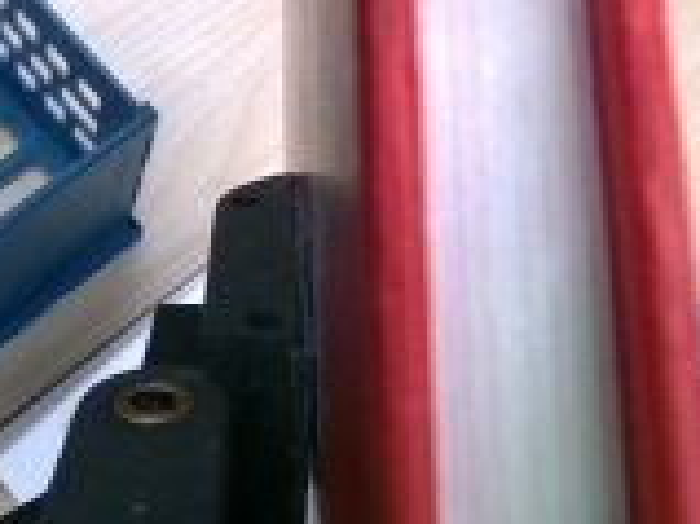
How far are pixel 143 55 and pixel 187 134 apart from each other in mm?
42

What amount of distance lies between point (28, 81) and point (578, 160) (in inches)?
13.46

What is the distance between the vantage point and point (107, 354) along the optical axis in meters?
0.346

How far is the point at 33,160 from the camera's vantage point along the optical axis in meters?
0.374

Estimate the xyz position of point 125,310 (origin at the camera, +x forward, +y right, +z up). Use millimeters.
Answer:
(371, -89, -19)

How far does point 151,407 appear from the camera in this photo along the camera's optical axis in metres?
0.080

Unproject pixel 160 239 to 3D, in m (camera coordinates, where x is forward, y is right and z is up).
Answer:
(0.384, -0.078, 0.009)

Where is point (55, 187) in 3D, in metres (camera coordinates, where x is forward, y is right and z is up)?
(0.281, -0.089, 0.023)

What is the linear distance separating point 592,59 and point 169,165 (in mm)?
357

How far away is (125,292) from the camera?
0.374 metres

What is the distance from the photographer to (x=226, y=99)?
1.361ft

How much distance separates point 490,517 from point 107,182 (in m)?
0.283

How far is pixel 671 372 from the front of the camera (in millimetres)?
50

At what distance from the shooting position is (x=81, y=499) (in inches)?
2.60

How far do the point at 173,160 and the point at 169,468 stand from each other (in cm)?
33.9

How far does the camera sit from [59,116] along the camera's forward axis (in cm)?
35.7

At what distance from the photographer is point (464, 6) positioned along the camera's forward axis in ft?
0.170

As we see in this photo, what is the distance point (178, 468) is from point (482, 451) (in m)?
0.029
